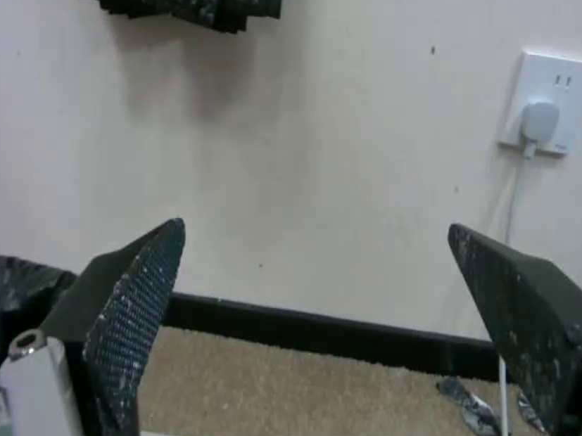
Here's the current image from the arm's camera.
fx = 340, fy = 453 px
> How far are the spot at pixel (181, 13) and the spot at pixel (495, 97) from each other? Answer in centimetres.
37.2
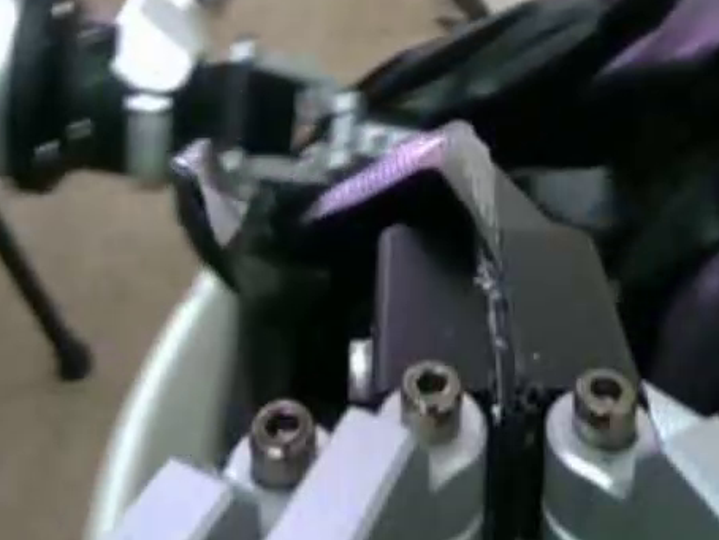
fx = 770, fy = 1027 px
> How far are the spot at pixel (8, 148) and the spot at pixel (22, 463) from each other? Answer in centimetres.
50.2
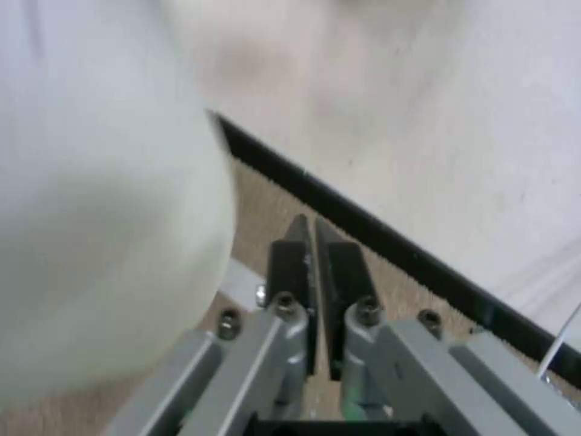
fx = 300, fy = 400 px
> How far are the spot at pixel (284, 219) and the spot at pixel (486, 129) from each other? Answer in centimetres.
33.2
